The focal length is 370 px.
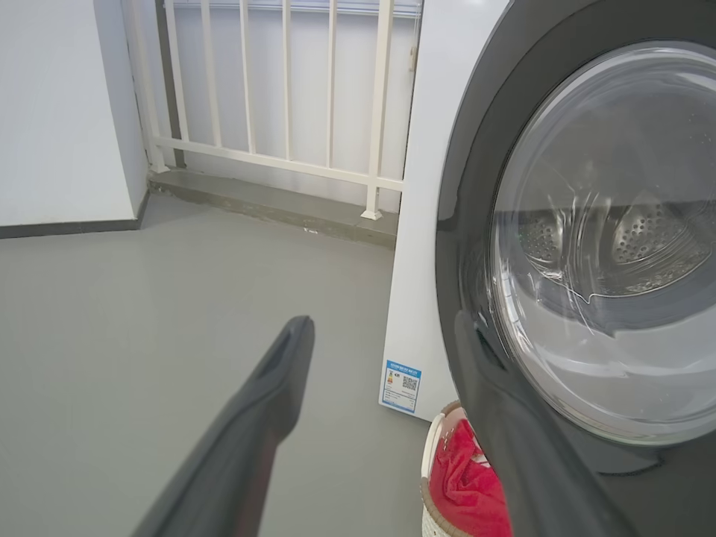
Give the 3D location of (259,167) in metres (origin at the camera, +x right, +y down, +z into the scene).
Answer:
(-0.395, -0.411, 1.533)

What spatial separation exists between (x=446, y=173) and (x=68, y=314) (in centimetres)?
96.3

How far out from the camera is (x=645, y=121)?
1.200ft

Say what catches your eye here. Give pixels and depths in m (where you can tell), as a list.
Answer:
- door [664, 485]
- wall [16, 111]: 1.132 m
- white railing [277, 90]: 1.266 m

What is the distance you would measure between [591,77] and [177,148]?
1.661m

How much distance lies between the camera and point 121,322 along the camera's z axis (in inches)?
35.83

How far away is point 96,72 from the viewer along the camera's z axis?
3.712 ft

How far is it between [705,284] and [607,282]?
0.354 feet

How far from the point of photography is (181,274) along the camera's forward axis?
111.6 centimetres

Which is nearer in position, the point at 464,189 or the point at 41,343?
the point at 464,189

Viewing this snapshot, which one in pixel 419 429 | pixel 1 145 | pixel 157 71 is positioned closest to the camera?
pixel 419 429

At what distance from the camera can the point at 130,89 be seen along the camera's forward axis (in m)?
1.401

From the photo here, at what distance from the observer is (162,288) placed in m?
1.045

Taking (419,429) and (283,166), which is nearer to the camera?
(419,429)

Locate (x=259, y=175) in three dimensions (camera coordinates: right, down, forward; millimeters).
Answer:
(-395, -377, 1534)

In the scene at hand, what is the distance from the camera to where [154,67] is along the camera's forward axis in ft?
4.838

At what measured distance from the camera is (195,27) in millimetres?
1339

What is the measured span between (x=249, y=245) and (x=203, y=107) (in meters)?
0.617
